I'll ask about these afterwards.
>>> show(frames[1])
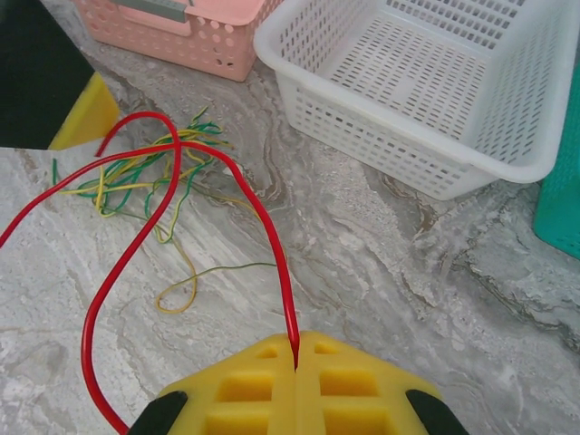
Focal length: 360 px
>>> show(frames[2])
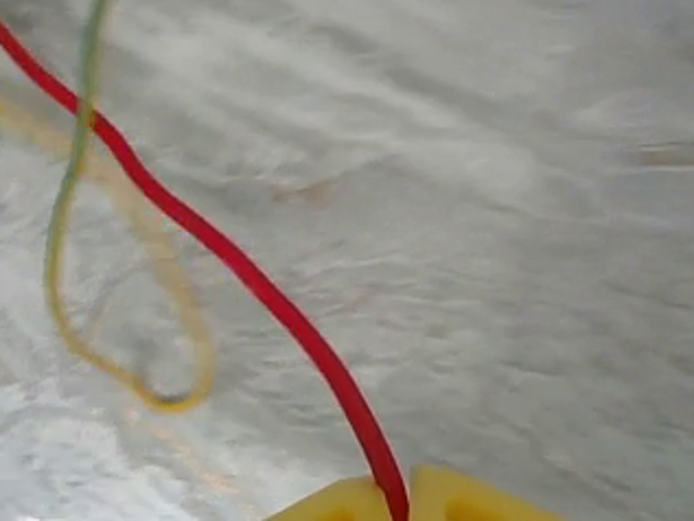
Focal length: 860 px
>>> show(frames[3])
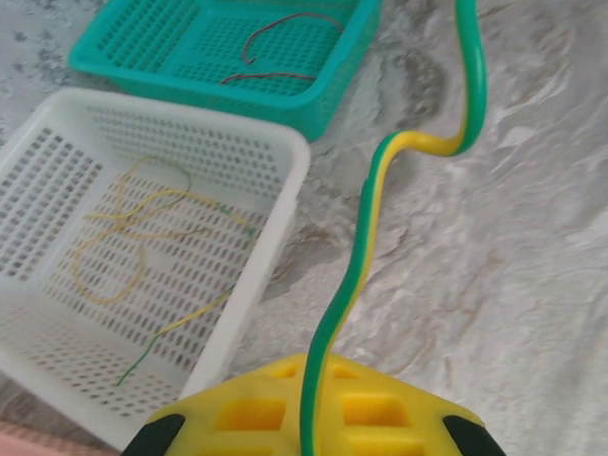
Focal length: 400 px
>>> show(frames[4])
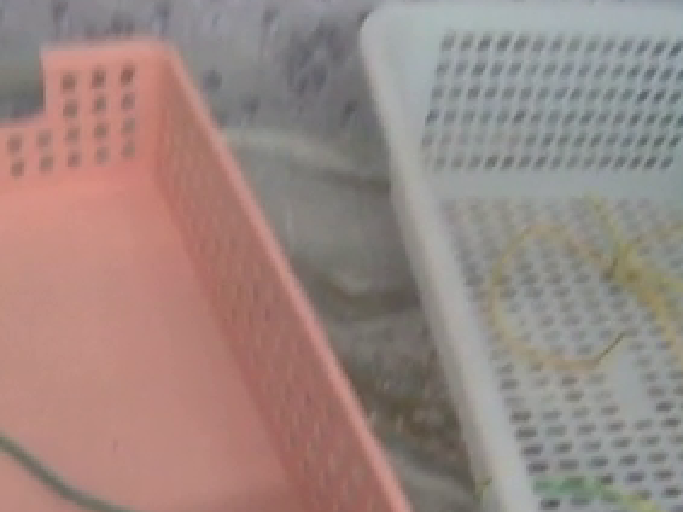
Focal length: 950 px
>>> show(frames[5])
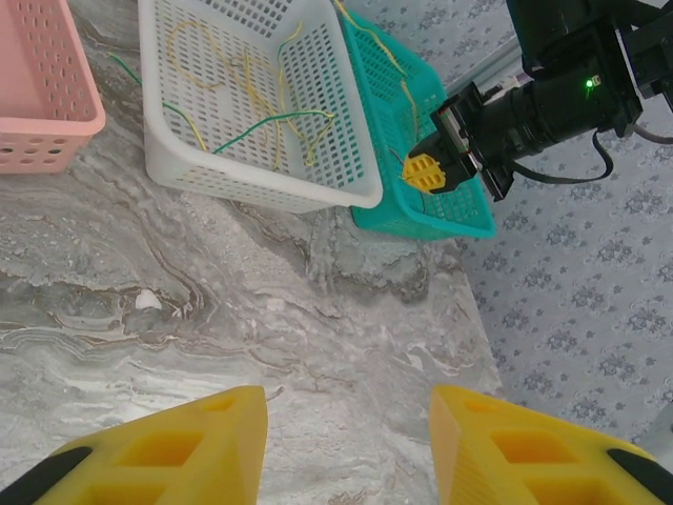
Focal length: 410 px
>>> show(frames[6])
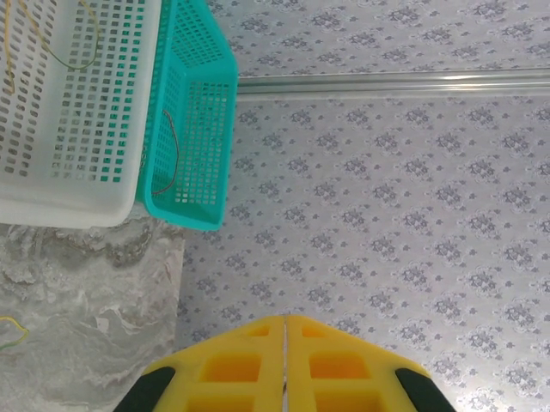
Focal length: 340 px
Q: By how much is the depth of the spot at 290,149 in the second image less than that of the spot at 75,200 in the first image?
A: 0.140 meters
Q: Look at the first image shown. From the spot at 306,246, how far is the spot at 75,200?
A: about 0.213 meters
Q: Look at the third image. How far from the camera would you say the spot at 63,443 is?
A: about 0.335 meters
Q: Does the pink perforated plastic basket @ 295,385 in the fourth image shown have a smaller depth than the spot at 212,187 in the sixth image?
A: yes
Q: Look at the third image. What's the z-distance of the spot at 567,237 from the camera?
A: about 0.336 meters
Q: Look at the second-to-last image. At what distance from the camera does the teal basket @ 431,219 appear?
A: about 0.532 meters
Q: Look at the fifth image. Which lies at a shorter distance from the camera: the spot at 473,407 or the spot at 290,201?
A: the spot at 473,407
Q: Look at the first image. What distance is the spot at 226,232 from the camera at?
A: about 0.322 meters
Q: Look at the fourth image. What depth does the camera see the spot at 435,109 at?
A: about 0.535 meters
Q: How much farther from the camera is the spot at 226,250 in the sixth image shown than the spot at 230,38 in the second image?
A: 0.604 meters
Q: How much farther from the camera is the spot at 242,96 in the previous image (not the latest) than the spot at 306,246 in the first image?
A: 0.196 meters
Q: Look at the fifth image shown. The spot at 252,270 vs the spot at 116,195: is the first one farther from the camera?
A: yes
